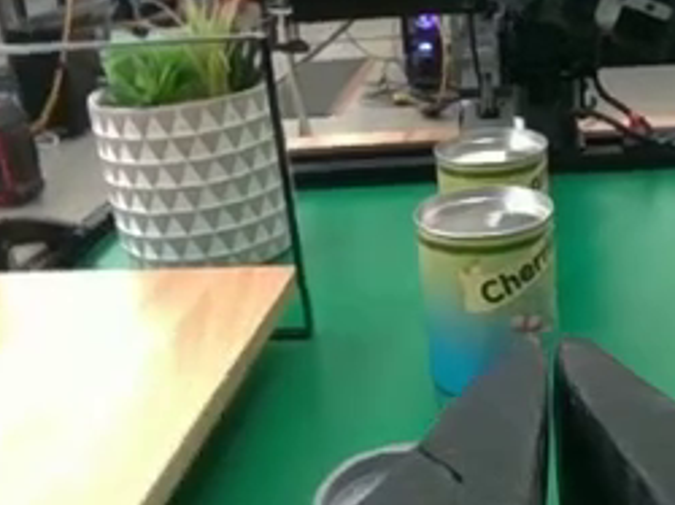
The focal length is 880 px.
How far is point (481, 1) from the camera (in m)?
0.586
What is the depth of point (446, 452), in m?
0.074
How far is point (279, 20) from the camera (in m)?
1.229
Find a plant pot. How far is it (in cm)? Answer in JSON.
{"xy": [187, 155], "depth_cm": 59.2}
